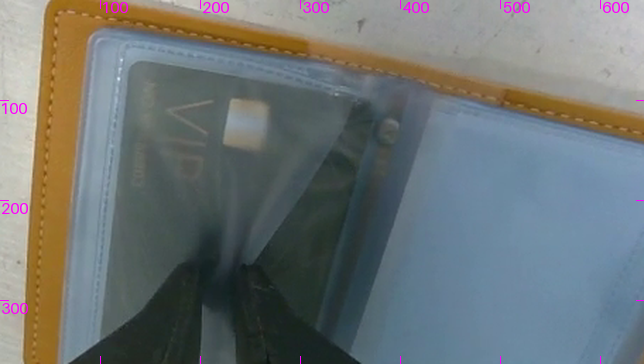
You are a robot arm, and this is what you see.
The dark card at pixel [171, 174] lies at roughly 141 mm from the camera.
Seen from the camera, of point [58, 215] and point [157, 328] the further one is point [58, 215].
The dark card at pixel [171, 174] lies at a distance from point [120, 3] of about 40 mm.
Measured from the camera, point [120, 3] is 134 mm away.
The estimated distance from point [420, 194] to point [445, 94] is 22 mm.
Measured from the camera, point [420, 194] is 143 mm away.
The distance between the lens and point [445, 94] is 140 mm.
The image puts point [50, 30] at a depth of 134 mm.
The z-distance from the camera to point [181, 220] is 144 mm.
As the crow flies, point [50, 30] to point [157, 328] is 79 mm.
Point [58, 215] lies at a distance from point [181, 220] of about 33 mm.
